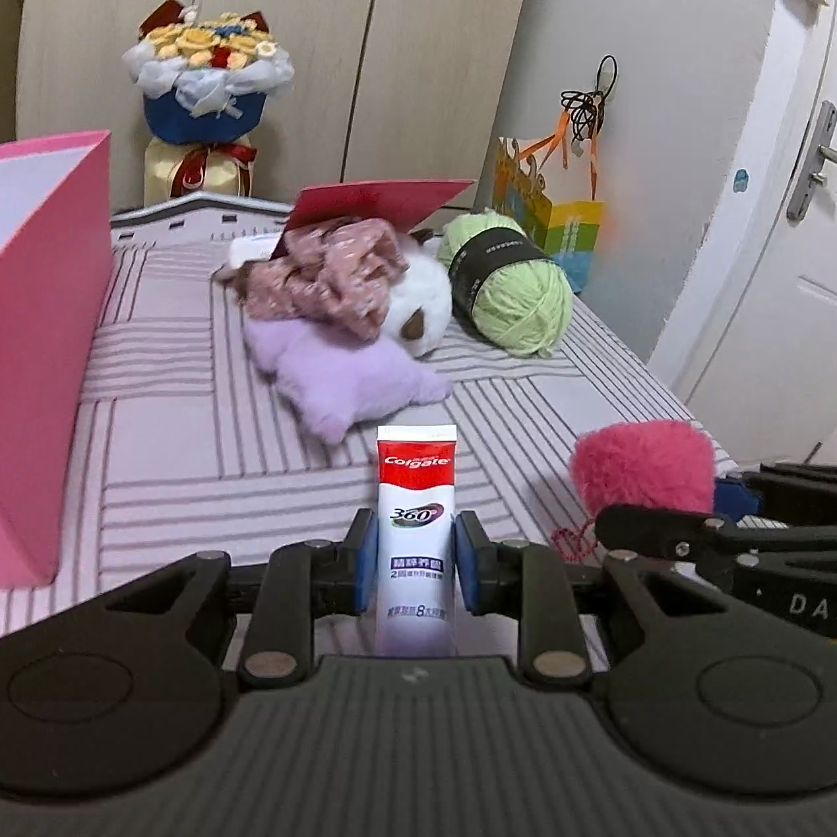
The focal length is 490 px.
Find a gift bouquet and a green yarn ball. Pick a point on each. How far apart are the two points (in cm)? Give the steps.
Gift bouquet: pixel (206, 99), depth ≈ 54.1 cm
Green yarn ball: pixel (506, 291), depth ≈ 31.3 cm
Gap across the image ≈ 49.0 cm
Depth gap = 54.1 - 31.3 = 22.8 cm
Distance = √(gap across the image² + depth gap²) = √(49.0² + 22.8²) = 54.0 cm
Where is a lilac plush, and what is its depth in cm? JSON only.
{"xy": [341, 376], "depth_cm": 21.7}
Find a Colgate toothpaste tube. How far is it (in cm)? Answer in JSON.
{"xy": [417, 528], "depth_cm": 15.7}
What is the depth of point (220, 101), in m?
0.561
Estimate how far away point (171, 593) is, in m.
0.082
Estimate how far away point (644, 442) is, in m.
0.178
